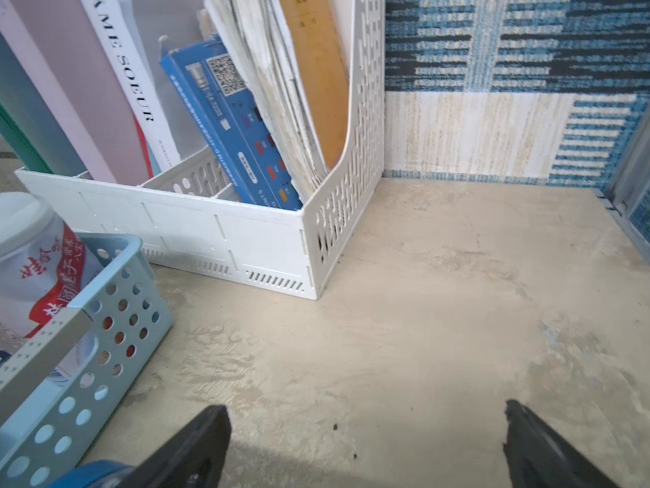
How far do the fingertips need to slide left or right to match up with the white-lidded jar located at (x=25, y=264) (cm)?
19.0 centimetres left
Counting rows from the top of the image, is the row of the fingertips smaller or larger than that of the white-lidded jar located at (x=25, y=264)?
larger
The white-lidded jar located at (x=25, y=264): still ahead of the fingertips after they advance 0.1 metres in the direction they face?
no
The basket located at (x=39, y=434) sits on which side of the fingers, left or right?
left
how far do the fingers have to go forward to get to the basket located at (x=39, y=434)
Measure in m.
about 0.038 metres
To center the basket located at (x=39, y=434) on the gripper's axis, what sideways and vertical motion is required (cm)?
17.9 centimetres left, then 6.4 centimetres down
